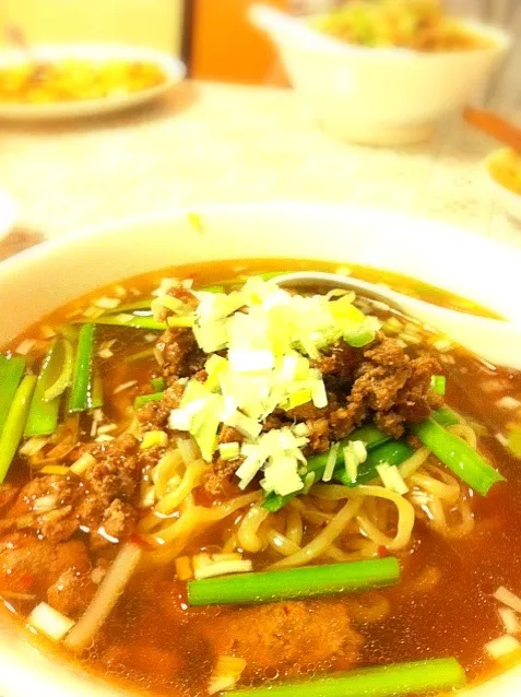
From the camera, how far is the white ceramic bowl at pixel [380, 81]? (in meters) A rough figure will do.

0.79

